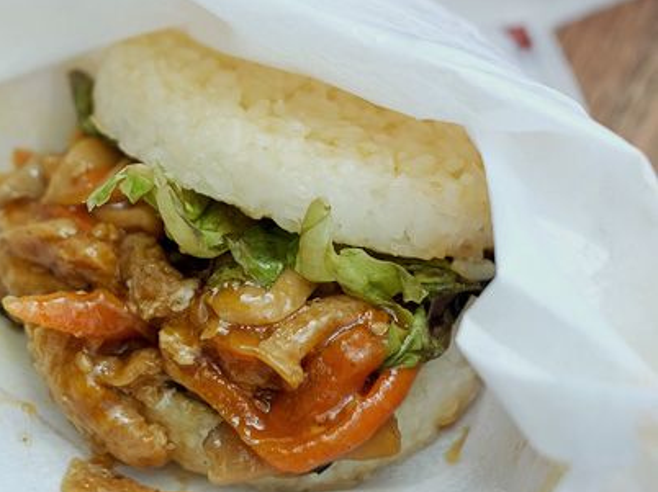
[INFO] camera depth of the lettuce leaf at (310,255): 0.343 metres
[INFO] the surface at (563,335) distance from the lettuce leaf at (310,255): 0.048 metres
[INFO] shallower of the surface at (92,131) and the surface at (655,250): the surface at (655,250)
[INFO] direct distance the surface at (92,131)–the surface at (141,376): 0.053 metres
